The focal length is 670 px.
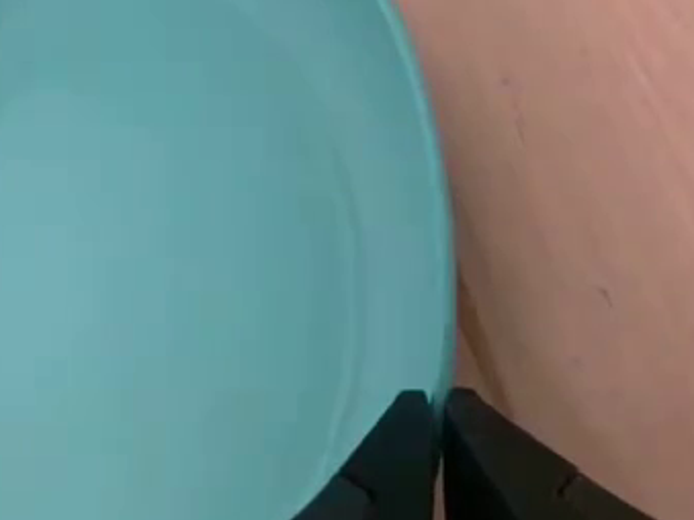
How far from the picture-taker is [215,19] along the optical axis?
0.503 ft

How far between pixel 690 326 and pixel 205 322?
3.85 inches

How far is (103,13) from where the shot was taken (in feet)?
0.552

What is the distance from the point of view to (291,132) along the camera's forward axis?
0.142 meters

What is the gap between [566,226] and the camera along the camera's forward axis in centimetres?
13.0

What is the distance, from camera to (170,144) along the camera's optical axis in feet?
0.514

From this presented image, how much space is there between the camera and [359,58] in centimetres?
13.3

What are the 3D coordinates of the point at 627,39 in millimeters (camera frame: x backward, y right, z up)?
(-131, 55, 43)

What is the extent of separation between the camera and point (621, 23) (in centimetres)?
13.2

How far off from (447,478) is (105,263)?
107 millimetres

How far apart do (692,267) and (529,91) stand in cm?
4.9

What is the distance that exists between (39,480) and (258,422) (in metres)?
0.062

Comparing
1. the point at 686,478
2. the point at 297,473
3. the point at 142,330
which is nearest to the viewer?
the point at 686,478

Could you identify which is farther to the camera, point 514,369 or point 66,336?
point 66,336

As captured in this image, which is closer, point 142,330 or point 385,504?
point 385,504

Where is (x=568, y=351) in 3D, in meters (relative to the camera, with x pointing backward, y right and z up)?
(-0.125, 0.042, -0.017)

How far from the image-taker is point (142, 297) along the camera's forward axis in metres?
0.156

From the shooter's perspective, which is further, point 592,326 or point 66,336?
point 66,336

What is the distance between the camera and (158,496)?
0.146m

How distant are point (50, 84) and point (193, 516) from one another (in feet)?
0.373

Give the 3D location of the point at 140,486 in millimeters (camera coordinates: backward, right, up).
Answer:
(-148, -47, -51)

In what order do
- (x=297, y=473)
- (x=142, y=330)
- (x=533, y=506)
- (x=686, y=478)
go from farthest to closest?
(x=142, y=330) → (x=297, y=473) → (x=686, y=478) → (x=533, y=506)

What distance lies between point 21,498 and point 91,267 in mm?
59
